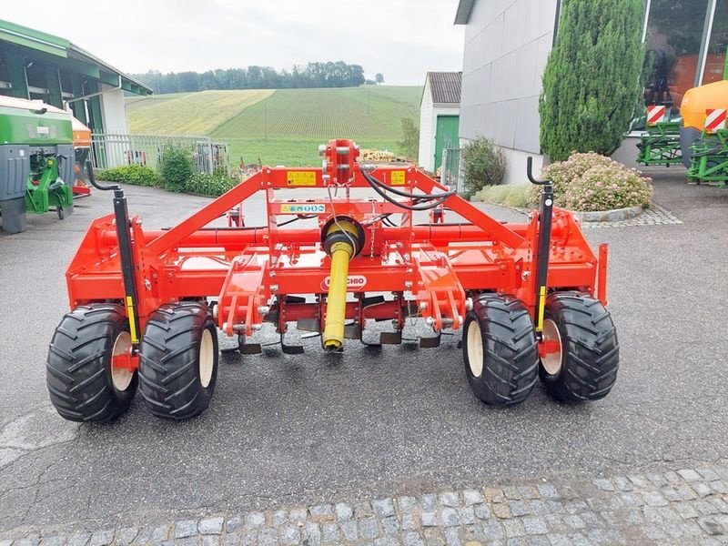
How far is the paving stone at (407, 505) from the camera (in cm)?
266.8
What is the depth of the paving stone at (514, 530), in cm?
251.6
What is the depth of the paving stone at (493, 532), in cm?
250.6
